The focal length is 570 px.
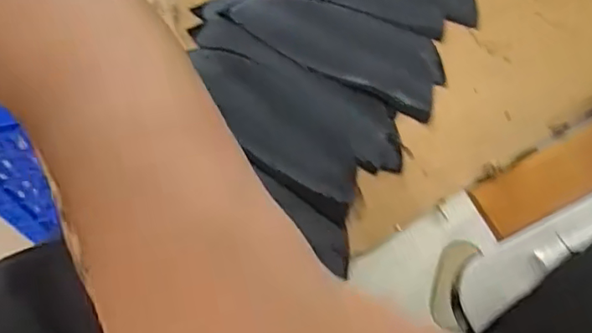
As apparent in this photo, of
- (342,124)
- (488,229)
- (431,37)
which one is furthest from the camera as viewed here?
(431,37)

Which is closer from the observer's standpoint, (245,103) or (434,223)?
(434,223)

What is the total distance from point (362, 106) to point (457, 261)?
3.61 inches

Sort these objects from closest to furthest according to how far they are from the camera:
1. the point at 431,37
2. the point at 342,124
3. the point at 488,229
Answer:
the point at 488,229
the point at 342,124
the point at 431,37

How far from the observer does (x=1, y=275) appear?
16.88 inches

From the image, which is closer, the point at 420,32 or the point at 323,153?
the point at 323,153

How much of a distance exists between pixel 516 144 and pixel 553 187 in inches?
1.12

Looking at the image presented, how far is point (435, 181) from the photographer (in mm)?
275

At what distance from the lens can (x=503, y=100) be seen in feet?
0.954

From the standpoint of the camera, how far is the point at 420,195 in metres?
0.273

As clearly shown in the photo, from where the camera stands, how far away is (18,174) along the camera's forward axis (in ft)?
2.943

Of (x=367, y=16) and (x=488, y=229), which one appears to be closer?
(x=488, y=229)

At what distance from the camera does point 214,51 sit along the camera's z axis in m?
0.324

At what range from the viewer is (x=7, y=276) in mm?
429

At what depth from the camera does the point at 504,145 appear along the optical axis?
0.914 feet

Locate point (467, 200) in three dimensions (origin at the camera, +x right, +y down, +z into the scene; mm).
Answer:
(84, 16, 270)

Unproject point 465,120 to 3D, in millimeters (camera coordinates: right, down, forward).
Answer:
(89, -24, 287)

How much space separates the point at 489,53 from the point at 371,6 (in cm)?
7.7

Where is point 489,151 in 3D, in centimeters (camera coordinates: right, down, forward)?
(9.8, -0.7, 27.7)

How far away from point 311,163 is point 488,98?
10.2cm

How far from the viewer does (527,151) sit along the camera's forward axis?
276mm

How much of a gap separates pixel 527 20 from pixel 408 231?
14.8cm

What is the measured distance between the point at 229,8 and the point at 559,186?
8.32 inches
